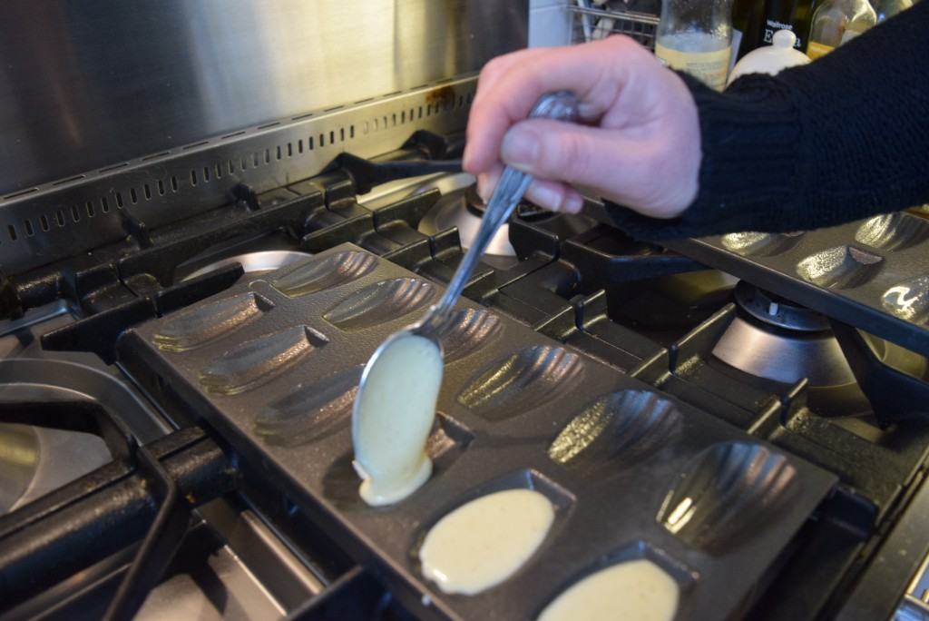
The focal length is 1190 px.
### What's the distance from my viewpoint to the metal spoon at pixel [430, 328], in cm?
48.3 centimetres.

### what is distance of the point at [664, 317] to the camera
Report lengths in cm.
63.5 centimetres.

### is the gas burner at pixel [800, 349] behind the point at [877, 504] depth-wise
Yes.

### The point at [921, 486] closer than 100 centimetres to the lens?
Yes.

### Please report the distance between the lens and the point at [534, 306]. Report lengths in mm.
590 millimetres.

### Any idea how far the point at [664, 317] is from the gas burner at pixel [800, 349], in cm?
7.6 centimetres.

